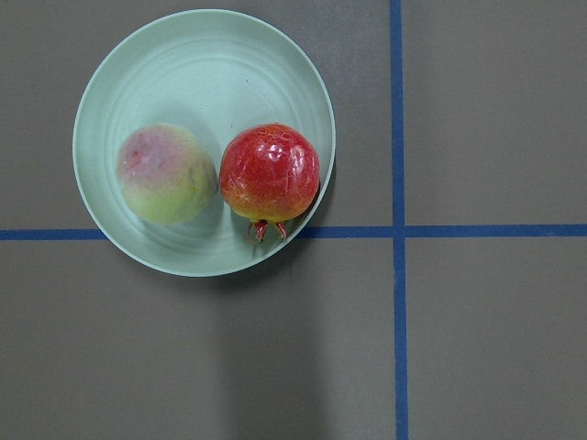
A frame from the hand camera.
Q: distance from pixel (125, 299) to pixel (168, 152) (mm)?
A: 158 millimetres
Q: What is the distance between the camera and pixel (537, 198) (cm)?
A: 35.7 centimetres
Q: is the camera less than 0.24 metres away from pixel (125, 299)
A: no
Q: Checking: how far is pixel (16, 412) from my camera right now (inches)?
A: 15.6 inches
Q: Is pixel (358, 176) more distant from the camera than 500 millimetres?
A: no
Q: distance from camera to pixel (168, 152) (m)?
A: 0.315 metres
